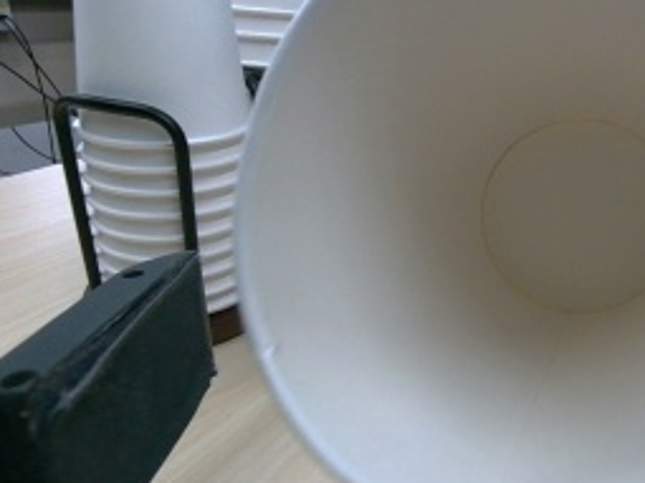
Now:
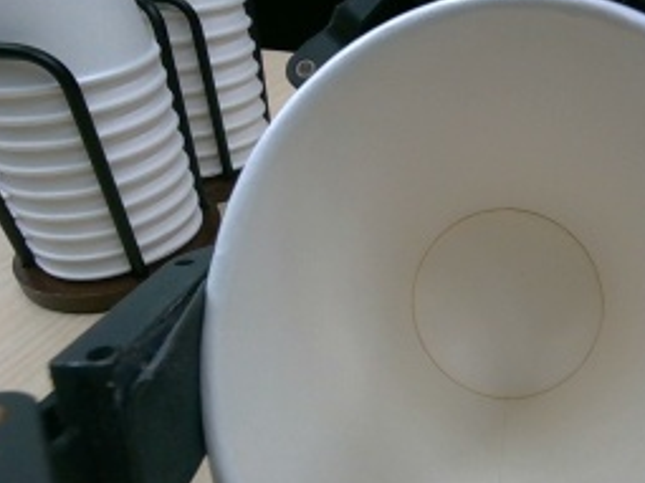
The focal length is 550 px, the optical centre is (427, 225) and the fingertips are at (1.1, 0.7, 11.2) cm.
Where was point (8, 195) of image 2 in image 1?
[98, 233]
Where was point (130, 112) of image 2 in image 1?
[224, 173]
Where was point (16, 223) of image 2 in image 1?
[97, 259]
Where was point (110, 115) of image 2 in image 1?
[207, 173]
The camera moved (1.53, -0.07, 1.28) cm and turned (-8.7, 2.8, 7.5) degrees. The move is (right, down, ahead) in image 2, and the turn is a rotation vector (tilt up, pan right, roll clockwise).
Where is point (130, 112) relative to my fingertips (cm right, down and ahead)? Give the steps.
Match in image 1: (224, 173)
Lens distortion: small
Without the rotation = (224, 173) rotated by (8.7, -2.8, -7.5) degrees = (177, 115)
Parallax in x = 177 - 130 = 47 px
Pixels from centre = 177 - 427 = -250 px
Depth = (focal length * move right - pixels from centre * move ahead) / parallax = (550 * 1.53 - (-250) * 1.28) / 47 = (841.5 - (-320)) / 47 = 1161.5 / 47 = 24.7 cm
Right of the camera: about -13.5 cm
Down from the camera: about -5.1 cm
Offset = (right, down, depth) - fingertips = (-13.5, -5.1, 24.7) - (1.1, 0.7, 11.2) = (-14.6, -5.8, 13.5) cm
Between the fingers? no
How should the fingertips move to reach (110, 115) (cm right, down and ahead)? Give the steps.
Match in image 1: (207, 173)
Lens distortion: small
Without the rotation = (207, 173) rotated by (8.7, -2.8, -7.5) degrees = (159, 118)
Parallax in x = 159 - 110 = 49 px
Pixels from centre = 159 - 427 = -268 px
Depth = (focal length * move right - pixels from centre * move ahead) / parallax = (550 * 1.53 - (-268) * 1.28) / 49 = (841.5 - (-343.04)) / 49 = 1184.54 / 49 = 24.2 cm
Right of the camera = (x - centre x) * depth / focal length = (110 - 427) * 24.2 / 550 = -13.9 cm
Down from the camera = (y - centre y) * depth / focal length = (115 - 225) * 24.2 / 550 = -4.8 cm
Offset = (right, down, depth) - fingertips = (-13.9, -4.8, 24.2) - (1.1, 0.7, 11.2) = (-15.0, -5.5, 13.0) cm
Between the fingers? no
